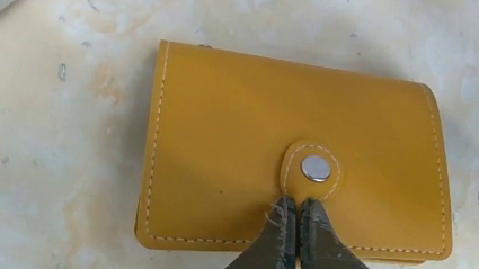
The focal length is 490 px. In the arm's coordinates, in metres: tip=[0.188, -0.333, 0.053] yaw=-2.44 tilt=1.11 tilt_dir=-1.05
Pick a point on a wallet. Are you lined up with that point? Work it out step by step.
Wallet: at (273, 128)
Where the gripper would land, going straight down: (262, 219)
Error right in the image ~ -0.005 m, ignoring height (the point only appears right of the landing spot because of the viewpoint)
Error up in the image ~ 0.028 m
Image right, in the arm's axes = (cos(yaw), sin(yaw)) = (cos(-2.44), sin(-2.44)) = (-0.764, -0.645)
Image up, in the arm's axes = (-sin(yaw), cos(yaw)) = (0.645, -0.764)
Move = error right * image right + error up * image up = -0.005 * (-0.764, -0.645) + 0.028 * (0.645, -0.764) = (0.022, -0.018) m
New position = tip + move = (0.188, -0.333) + (0.022, -0.018) = (0.210, -0.351) m
Length of the move = sqrt(0.022**2 + (-0.018)**2) = 0.028 m
Lined up (within 0.02 m)? 0.028 >= 0.02, so no
